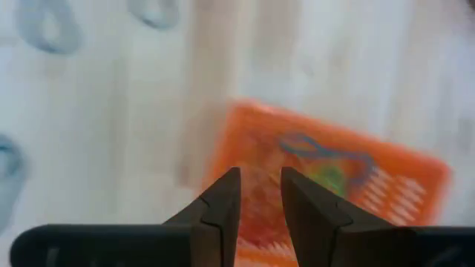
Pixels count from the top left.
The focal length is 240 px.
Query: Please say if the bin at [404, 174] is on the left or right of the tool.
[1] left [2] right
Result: 2
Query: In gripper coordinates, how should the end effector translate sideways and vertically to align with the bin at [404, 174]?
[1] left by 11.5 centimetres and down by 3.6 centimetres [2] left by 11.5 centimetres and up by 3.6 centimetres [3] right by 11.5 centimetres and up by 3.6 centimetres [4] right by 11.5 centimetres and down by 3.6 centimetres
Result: 4
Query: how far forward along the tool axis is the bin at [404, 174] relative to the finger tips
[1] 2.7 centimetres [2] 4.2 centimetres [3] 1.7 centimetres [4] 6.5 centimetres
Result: 4
